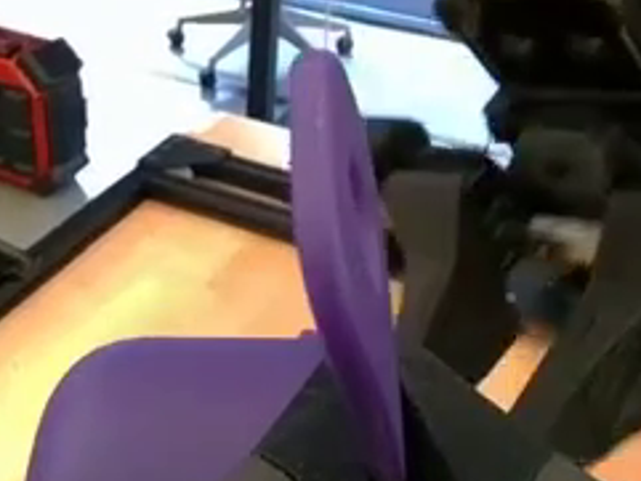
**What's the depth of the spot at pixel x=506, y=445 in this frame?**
8 centimeters

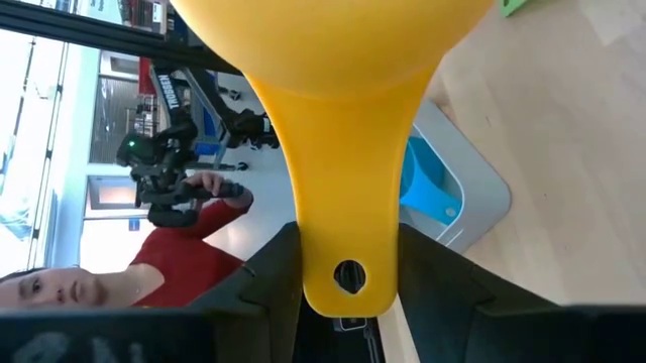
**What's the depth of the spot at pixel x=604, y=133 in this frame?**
25 centimeters

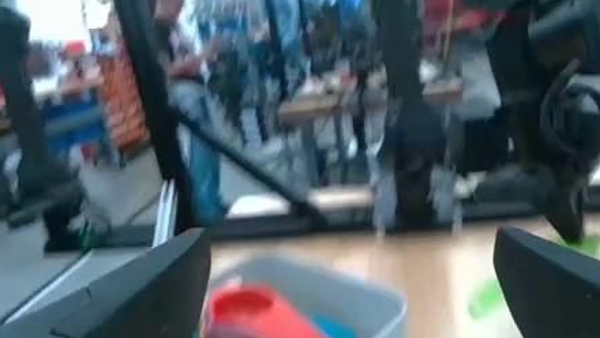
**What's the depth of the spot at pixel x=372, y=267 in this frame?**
56 centimeters

